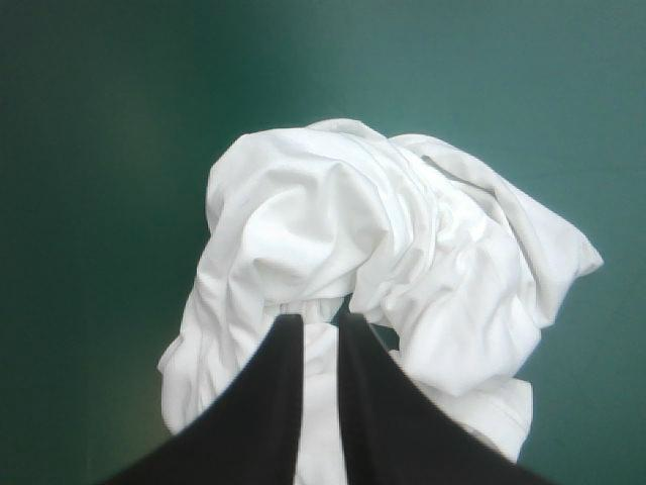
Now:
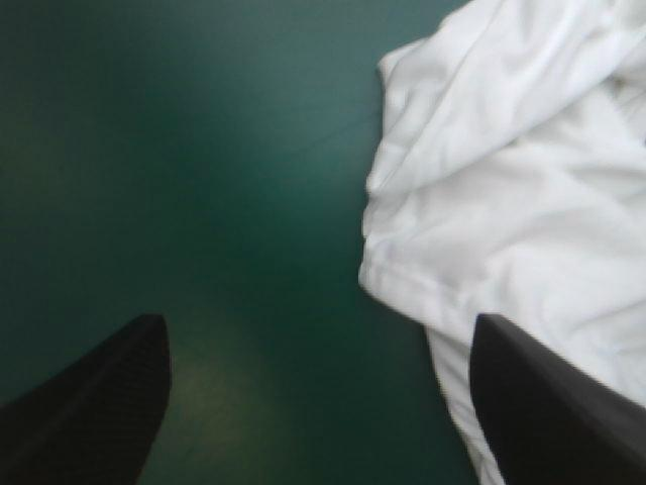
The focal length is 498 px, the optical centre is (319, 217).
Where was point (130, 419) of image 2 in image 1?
on the gripper
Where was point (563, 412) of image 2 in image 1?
on the gripper
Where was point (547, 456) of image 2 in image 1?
on the gripper
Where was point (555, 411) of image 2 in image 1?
on the gripper
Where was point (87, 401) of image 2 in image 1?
on the gripper
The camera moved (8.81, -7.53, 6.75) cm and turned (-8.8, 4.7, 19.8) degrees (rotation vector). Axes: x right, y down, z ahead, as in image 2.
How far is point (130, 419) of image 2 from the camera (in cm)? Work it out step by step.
Same point in image 1: it moves with the camera, so can't triangulate
Depth by eye ≈ 9.9 cm
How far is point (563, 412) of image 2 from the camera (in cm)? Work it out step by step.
Same point in image 1: it moves with the camera, so can't triangulate
Depth by eye ≈ 8.0 cm
